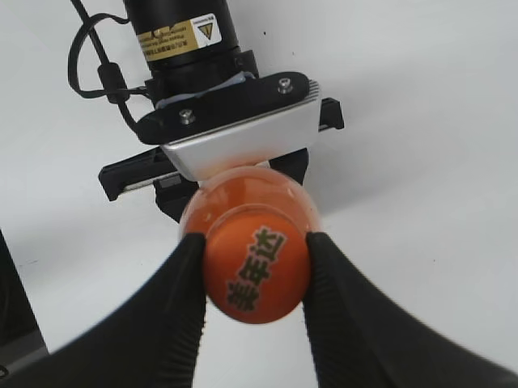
The estimated width of the cap is 1 in.
From the viewpoint of this photo, the cap is 4 in away.
